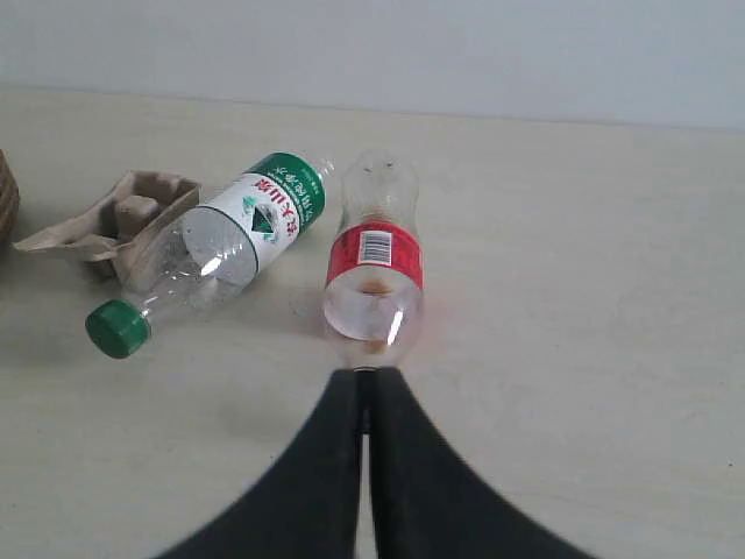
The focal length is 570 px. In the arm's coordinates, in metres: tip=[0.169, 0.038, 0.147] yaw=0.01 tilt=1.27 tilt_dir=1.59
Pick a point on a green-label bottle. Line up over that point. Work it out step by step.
Green-label bottle: at (233, 250)
Spot straight below the gripper: below the picture
Gap right in the picture ≈ -0.086 m
Gap up in the picture ≈ 0.219 m
Picture right, in the arm's axes = (cos(yaw), sin(yaw)) = (cos(0.01), sin(0.01)) = (1.000, 0.010)
Picture up, in the arm's axes = (-sin(yaw), cos(yaw)) = (-0.010, 1.000)
Move = gap right × picture right + gap up × picture up = -0.086 × (1.000, 0.010) + 0.219 × (-0.010, 1.000) = (-0.088, 0.218) m
New position = tip + move = (0.169, 0.038) + (-0.088, 0.218) = (0.081, 0.256) m
Distance to move = √((-0.088)² + 0.218²) = 0.235 m
Lined up before the move (within 0.02 m)? 0.235 ≥ 0.02, so no
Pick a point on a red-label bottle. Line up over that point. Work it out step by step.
Red-label bottle: at (373, 262)
Spot straight below the gripper: below the picture
Gap right in the picture ≈ 0.003 m
Gap up in the picture ≈ 0.186 m
Picture right, in the arm's axes = (cos(yaw), sin(yaw)) = (cos(0.01), sin(0.01)) = (1.000, 0.010)
Picture up, in the arm's axes = (-sin(yaw), cos(yaw)) = (-0.010, 1.000)
Move = gap right × picture right + gap up × picture up = 0.003 × (1.000, 0.010) + 0.186 × (-0.010, 1.000) = (0.001, 0.186) m
New position = tip + move = (0.169, 0.038) + (0.001, 0.186) = (0.170, 0.224) m
Distance to move = √(0.001² + 0.186²) = 0.186 m
Lined up before the move (within 0.02 m)? 0.186 ≥ 0.02, so no
